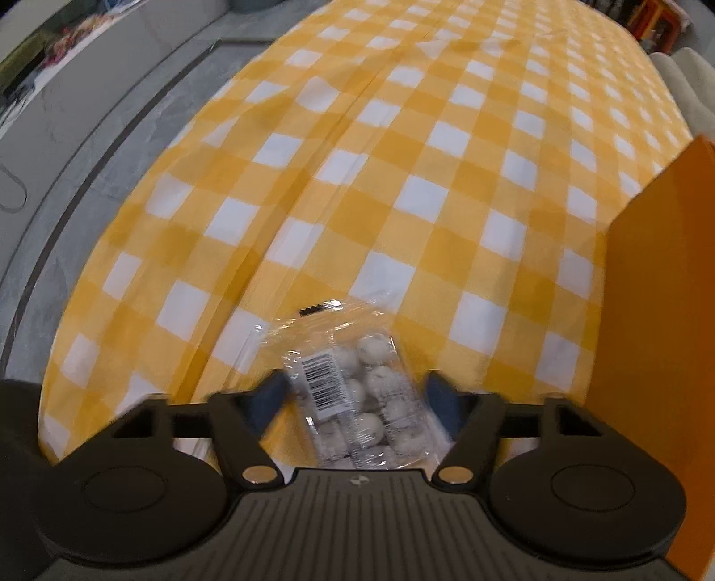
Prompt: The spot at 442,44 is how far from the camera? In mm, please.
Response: 264 mm.

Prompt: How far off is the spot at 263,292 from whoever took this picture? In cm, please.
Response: Somewhere near 17.6 cm.

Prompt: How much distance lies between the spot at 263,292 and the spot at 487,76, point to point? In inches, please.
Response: Looks like 11.0 in.

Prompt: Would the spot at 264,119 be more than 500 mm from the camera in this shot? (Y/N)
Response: N

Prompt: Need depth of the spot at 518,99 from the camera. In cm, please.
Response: Around 23.8 cm.

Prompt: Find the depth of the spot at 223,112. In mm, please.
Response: The depth is 225 mm.

